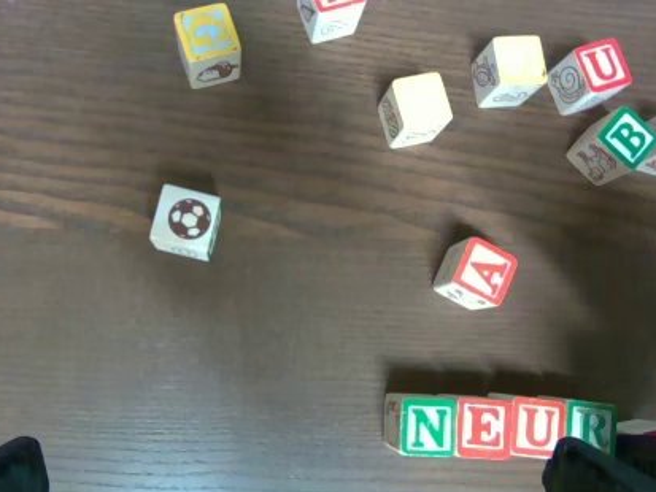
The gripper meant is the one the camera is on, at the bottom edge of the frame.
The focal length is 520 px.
Q1. Report the distance the red-faced cube at (472, 283) lies ahead of the fingertips along the gripper's heading. [meters]
A1. approx. 0.180 metres

Q2. Report the distance the block at (204, 24) lies ahead of the fingertips along the gripper's heading. [meters]
A2. approx. 0.240 metres

Q3. left or right of the gripper, the block at (204, 24)?
A3. left

Q4. Does the red-faced cube at (472, 283) lie on the left-hand or right-hand side of the gripper?
A4. right

Q5. vertical offset, wrist-cam image, gripper line to the block at (204, 24)
[meters]
A5. 0.077 metres up

